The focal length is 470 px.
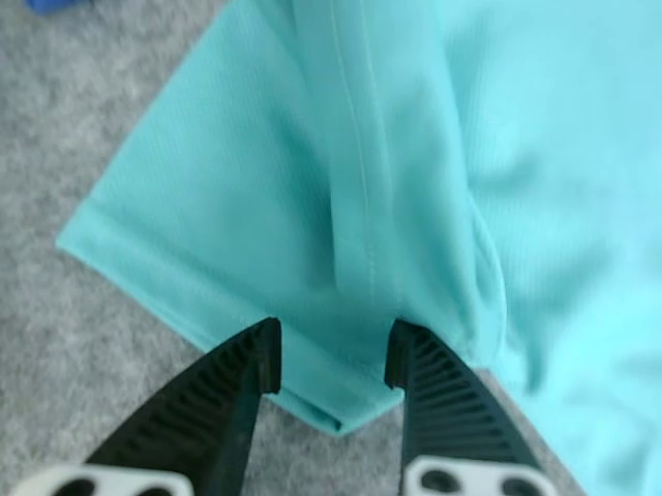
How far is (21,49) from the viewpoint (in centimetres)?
18.6

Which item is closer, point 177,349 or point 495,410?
point 495,410

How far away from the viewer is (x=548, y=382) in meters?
0.13

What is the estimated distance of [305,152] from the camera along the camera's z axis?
152 mm

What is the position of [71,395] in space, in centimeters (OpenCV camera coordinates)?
(-8.4, 5.1, 15.8)

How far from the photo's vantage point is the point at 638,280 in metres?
0.14

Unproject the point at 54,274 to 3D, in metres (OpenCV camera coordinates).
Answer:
(-0.095, 0.011, 0.167)

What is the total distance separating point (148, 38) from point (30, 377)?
0.13 m

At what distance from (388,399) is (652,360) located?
0.265 feet

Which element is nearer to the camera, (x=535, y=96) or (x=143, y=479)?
(x=143, y=479)

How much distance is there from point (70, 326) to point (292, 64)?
11.7cm

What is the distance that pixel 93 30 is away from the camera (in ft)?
0.61

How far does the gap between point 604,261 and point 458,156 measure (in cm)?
5.5

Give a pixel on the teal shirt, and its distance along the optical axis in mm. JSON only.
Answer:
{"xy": [260, 154], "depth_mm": 156}

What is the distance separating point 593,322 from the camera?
13.7cm

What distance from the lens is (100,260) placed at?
0.16 meters

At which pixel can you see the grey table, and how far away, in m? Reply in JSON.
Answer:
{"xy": [84, 123], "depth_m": 0.179}

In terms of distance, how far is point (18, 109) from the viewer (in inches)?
7.12

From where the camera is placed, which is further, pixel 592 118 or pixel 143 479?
pixel 592 118
